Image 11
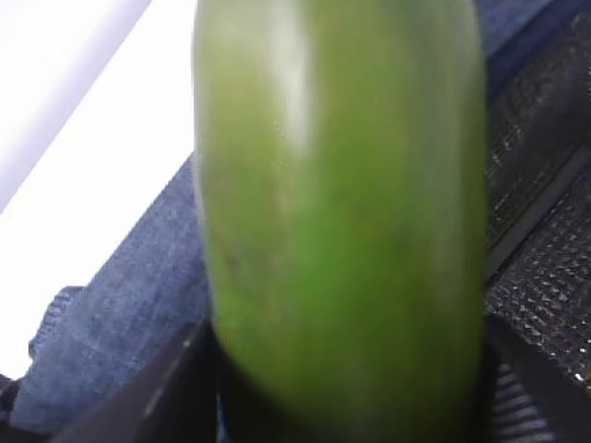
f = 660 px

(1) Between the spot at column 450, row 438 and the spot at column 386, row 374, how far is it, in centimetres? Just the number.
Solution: 2.0
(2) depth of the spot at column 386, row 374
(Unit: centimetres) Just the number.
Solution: 8.9
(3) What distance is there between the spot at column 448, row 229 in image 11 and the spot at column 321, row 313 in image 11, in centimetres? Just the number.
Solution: 2.0
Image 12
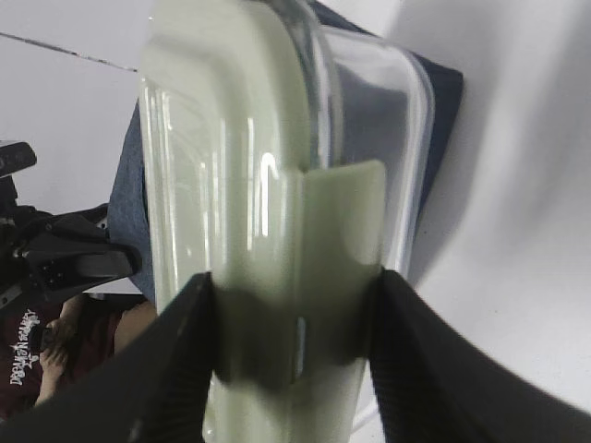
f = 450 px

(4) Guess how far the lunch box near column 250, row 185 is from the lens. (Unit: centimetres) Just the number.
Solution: 9.7
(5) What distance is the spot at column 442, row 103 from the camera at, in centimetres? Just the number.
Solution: 31.3
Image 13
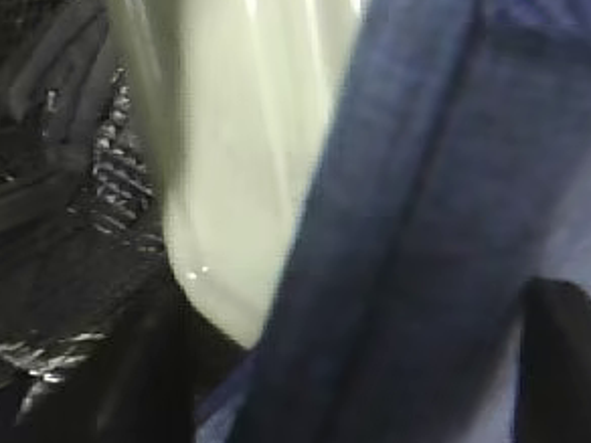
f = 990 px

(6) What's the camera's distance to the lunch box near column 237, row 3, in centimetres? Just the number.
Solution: 16.5
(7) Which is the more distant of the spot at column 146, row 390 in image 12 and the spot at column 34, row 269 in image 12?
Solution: spot at column 34, row 269 in image 12
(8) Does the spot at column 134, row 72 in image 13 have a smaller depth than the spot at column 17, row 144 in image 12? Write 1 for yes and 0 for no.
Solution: 1
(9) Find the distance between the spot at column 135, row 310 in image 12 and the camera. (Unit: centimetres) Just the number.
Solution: 166.1
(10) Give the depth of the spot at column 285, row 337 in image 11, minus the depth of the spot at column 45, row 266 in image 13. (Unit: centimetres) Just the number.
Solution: -15.8
